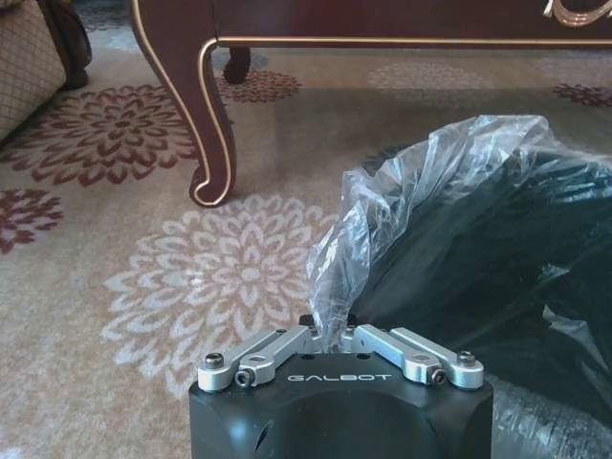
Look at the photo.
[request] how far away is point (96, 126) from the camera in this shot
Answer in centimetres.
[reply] 99.7 centimetres.
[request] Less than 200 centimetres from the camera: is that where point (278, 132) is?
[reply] Yes.
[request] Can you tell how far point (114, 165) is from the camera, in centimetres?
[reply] 85.6 centimetres.
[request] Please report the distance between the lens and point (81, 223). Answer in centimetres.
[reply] 70.5 centimetres.
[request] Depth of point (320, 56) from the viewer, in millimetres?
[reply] 1512 millimetres.
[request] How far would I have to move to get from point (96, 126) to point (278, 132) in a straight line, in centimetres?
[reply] 48.7 centimetres.
